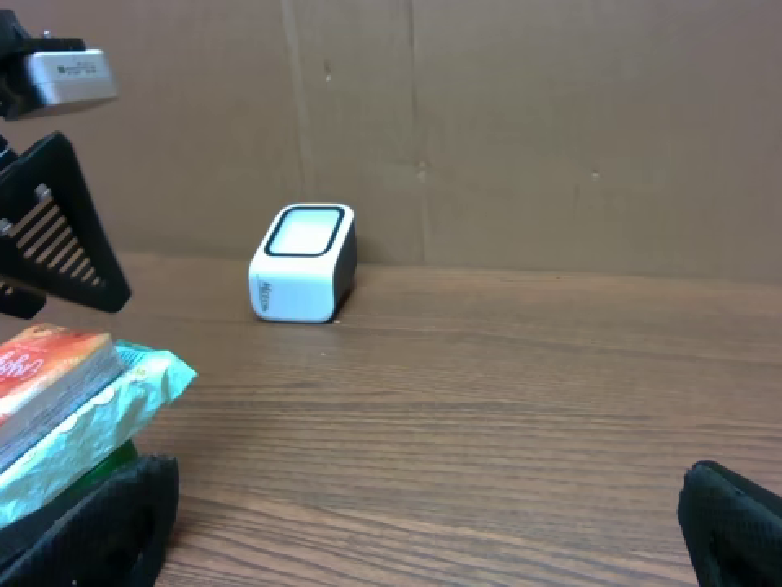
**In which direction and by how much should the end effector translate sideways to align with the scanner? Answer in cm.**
Left by 12.3cm

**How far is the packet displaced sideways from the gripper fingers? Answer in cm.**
Left by 17.0cm

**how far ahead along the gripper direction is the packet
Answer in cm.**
10.7cm

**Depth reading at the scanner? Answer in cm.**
51.0cm

